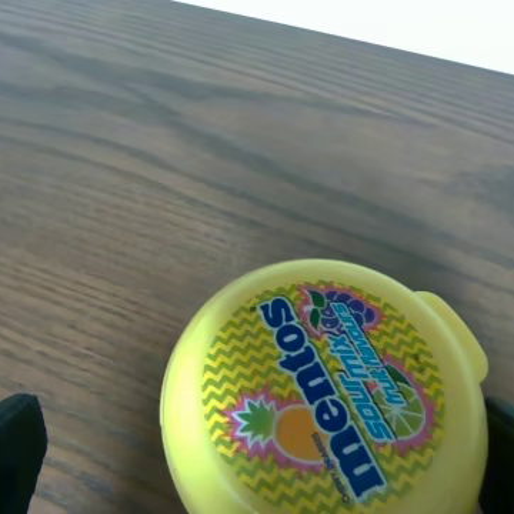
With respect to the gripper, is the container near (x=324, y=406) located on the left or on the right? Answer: right
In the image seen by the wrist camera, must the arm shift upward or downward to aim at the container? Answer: up
